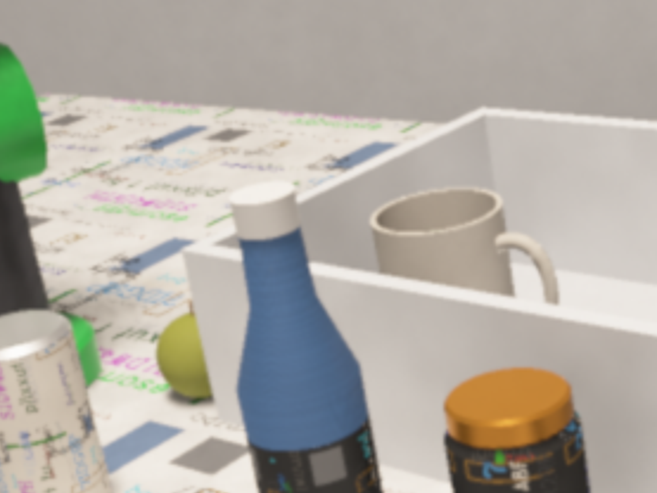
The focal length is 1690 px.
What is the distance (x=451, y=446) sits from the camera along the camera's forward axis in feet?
2.660

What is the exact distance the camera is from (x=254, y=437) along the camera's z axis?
2.595 ft

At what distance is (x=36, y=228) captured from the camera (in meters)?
1.582

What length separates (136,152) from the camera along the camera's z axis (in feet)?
5.827

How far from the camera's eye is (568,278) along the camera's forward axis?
48.33 inches

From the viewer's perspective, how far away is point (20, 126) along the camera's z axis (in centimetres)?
113.2

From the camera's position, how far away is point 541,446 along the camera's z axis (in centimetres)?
79.1

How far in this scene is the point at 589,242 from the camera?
3.987 ft
